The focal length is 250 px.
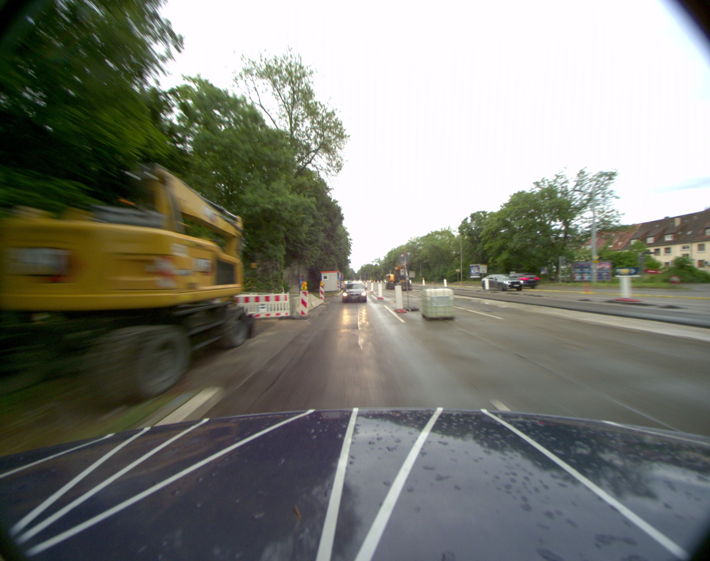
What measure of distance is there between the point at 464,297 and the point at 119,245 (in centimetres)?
2190

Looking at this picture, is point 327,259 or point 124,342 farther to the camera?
point 327,259

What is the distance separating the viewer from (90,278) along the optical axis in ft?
10.9

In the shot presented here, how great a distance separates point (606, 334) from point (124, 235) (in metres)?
10.9

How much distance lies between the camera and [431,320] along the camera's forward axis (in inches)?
359

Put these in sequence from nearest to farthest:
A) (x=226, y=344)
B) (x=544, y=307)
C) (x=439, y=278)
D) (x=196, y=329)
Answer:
(x=196, y=329)
(x=226, y=344)
(x=544, y=307)
(x=439, y=278)

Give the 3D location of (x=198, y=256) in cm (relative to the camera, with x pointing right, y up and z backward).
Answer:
(-291, 50, -459)

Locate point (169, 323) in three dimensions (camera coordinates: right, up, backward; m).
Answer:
(-2.90, -0.63, -3.87)

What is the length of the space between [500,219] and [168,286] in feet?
156

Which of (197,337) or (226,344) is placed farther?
(226,344)

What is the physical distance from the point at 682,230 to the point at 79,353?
264 feet

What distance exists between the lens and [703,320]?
311 inches

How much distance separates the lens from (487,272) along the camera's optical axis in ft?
155

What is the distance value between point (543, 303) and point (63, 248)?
1800cm

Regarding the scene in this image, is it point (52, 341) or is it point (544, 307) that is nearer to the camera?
point (52, 341)

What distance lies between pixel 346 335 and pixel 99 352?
17.6ft

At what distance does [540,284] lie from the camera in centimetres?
2529

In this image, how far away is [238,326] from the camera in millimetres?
6404

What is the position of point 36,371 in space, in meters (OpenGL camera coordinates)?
(-4.41, -1.22, -3.44)

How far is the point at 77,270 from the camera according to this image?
3281 mm

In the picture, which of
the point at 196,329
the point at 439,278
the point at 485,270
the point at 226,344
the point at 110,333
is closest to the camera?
the point at 110,333

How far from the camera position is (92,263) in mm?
3319

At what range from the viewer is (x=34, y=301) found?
10.6 ft
